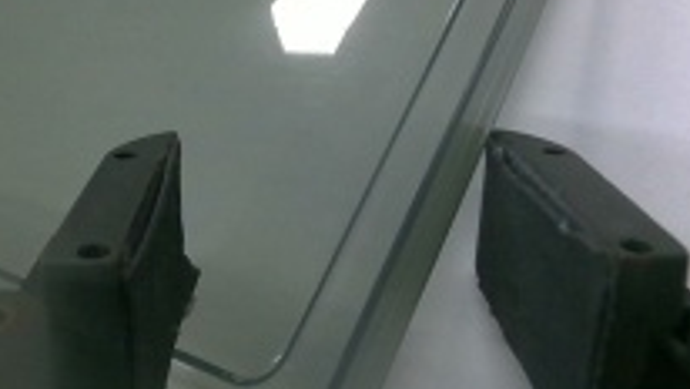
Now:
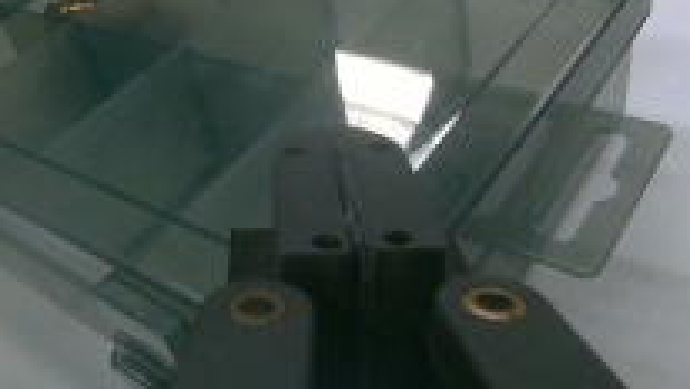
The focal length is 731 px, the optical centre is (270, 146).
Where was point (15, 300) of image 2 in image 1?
out of view
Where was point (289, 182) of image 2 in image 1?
on the gripper
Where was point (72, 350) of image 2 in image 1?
out of view
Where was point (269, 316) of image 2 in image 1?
on the gripper
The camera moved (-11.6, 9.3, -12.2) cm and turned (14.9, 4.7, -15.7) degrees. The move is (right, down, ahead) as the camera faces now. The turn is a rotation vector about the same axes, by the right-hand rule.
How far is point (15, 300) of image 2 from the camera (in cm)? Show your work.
In image 1: out of view, so can't triangulate
Depth ≈ 19.5 cm
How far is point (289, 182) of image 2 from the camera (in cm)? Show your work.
In image 1: it moves with the camera, so can't triangulate
Depth ≈ 9.6 cm
